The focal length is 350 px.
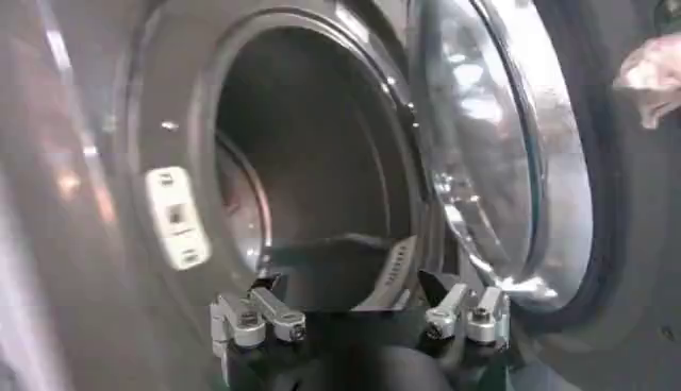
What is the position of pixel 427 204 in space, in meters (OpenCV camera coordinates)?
(0.147, 0.008, 0.602)

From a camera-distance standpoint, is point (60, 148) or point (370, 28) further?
point (370, 28)

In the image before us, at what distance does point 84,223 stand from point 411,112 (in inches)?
18.90

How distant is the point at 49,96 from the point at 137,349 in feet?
0.618

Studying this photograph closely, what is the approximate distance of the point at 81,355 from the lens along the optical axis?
0.774ft

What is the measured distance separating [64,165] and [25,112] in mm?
38

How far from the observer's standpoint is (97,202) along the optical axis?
255 mm

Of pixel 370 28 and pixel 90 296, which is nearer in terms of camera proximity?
pixel 90 296

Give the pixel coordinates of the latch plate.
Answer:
(176, 217)

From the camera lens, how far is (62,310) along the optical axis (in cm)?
23.2

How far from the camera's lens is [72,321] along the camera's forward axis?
23.6cm

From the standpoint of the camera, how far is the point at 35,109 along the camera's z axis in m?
0.230

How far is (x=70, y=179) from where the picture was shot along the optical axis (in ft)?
0.797

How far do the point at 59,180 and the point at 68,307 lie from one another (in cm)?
8.7

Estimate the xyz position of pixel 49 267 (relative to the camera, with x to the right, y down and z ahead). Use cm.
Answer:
(-19.3, 4.4, 23.0)

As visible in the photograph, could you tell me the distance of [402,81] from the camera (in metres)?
0.578

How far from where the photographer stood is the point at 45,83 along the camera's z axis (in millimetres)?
234
